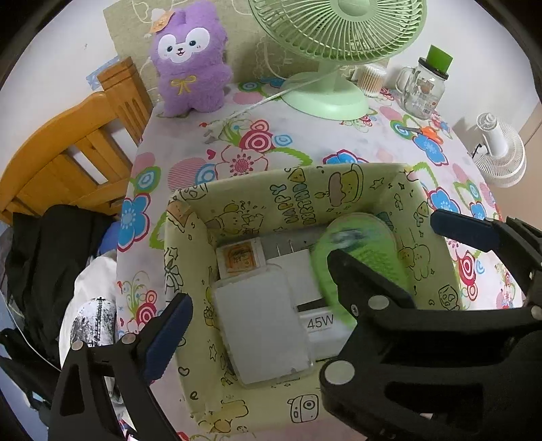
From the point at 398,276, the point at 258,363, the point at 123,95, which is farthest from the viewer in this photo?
the point at 123,95

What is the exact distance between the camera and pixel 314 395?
0.096 m

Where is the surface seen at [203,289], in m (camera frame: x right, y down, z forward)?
(-0.052, 0.040, 0.147)

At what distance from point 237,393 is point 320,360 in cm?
7.5

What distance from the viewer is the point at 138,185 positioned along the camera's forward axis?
10.00 inches

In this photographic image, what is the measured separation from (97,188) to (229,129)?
21.06 inches

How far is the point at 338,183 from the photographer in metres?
0.150

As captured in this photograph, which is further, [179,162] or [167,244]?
[179,162]

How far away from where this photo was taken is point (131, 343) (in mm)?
64

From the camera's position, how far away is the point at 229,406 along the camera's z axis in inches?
3.88

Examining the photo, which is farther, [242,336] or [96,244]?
[96,244]

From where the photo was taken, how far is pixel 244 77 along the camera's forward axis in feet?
1.151

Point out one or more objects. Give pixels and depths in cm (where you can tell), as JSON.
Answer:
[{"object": "glass mug", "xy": [423, 88]}, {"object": "wooden chair", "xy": [67, 152]}, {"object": "green table fan", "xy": [335, 34]}, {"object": "flat white case", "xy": [261, 325], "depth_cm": 13.3}, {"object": "swab tub", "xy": [371, 79], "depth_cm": 31.0}, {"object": "yellow-green box", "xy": [305, 200], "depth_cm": 16.4}]

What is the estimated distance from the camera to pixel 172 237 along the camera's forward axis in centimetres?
12.0

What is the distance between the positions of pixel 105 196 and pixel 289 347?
0.714 meters

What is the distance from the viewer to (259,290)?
141 millimetres

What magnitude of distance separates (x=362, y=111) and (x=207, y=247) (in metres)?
0.357

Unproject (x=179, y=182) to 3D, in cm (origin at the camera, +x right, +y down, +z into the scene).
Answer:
(-12.6, -7.3, 25.3)
